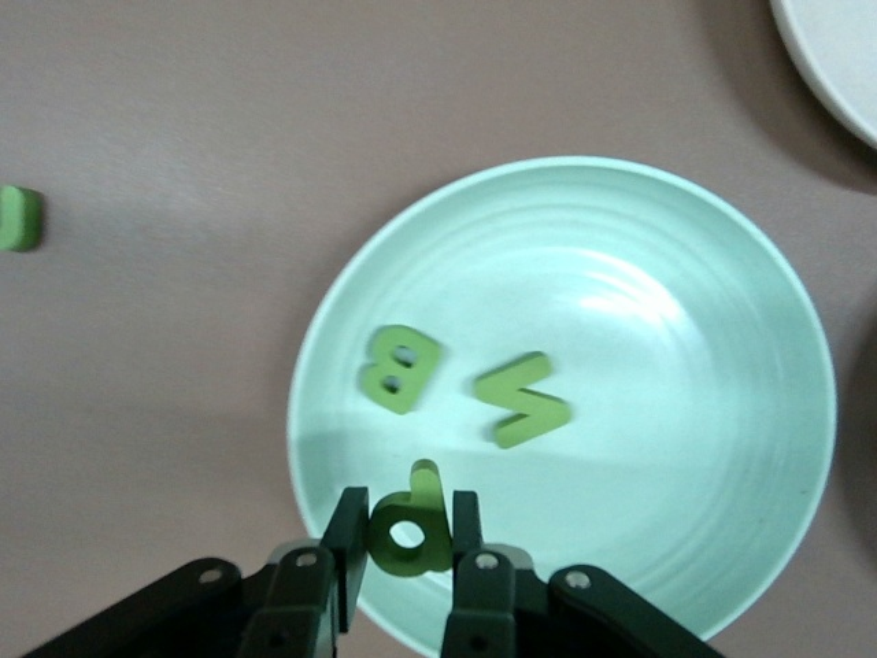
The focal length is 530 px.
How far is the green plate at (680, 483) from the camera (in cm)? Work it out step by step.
Actual size: about 19.4 cm
Edge pixels: (320, 306), (833, 444)
Size in the image = sqrt((833 - 320)^2 + (444 - 306)^2) = 531 px
Depth = focal length * actual size / size in the image = 530 * 19.4 / 531 = 19.4 cm
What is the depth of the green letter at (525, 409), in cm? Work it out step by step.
Actual size: about 3.0 cm
Edge pixels: (506, 365), (537, 435)
Size in the image = sqrt((537 - 506)^2 + (435 - 365)^2) = 77 px
Depth = focal length * actual size / size in the image = 530 * 3.0 / 77 = 20.6 cm
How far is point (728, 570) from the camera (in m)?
0.209
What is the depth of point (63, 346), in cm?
21.0
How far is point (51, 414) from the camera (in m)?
0.213
